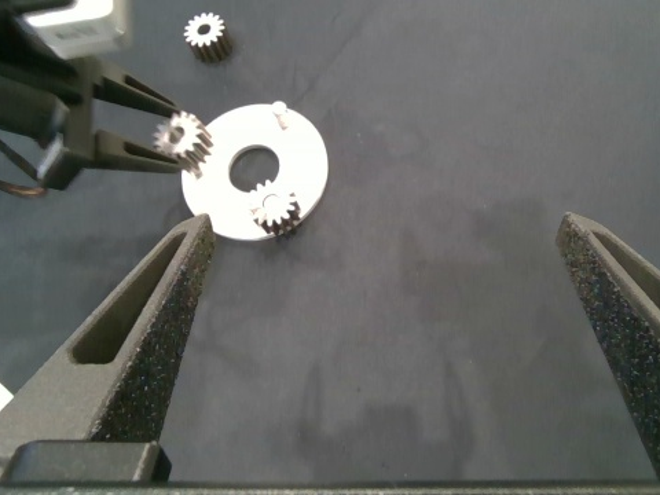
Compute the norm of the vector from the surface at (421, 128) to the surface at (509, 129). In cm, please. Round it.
about 8cm
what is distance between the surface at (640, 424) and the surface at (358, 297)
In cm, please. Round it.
about 29cm
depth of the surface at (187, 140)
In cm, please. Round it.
about 38cm
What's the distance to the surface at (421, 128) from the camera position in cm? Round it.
about 42cm
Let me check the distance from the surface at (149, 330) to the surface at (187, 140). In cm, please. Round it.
about 33cm
